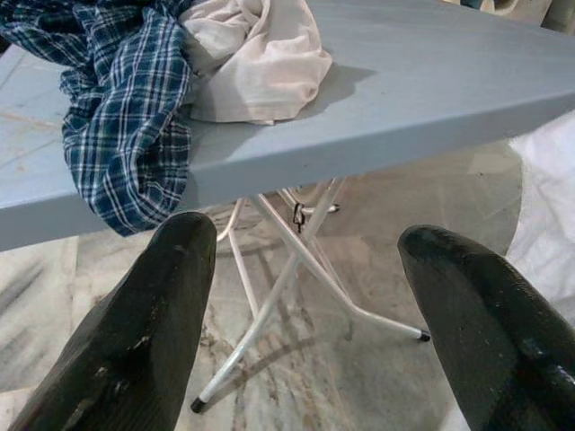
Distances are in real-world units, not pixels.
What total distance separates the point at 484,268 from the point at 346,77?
0.400 m

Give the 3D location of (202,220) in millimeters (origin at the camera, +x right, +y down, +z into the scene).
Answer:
(-23, 1, 94)

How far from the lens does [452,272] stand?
0.075 m

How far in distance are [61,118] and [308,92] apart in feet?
0.818

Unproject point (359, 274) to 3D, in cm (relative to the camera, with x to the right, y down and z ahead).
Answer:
(21.2, 17.7, 115.4)

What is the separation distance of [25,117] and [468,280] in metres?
0.448

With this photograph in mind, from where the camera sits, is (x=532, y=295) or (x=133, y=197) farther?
(x=133, y=197)

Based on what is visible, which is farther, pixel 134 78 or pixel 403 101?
pixel 403 101

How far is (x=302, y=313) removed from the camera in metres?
1.055

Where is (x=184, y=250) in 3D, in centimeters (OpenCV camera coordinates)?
(-2.2, 0.7, 7.5)

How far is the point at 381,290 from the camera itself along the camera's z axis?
1.103 metres

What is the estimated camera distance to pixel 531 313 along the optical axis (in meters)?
0.060

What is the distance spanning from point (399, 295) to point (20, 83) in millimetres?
992

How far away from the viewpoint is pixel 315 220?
0.722 meters

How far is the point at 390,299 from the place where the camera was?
3.540 feet

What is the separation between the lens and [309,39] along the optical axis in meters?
0.380

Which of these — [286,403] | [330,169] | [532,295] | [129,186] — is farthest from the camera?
[286,403]

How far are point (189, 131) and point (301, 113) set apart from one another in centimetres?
11.3

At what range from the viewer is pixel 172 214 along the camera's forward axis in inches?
11.65

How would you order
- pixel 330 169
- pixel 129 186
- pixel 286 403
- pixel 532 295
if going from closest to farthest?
pixel 532 295 < pixel 129 186 < pixel 330 169 < pixel 286 403

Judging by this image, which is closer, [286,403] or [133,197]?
[133,197]

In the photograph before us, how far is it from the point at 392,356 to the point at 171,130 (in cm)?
85.5

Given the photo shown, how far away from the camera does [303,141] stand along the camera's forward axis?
0.323 meters
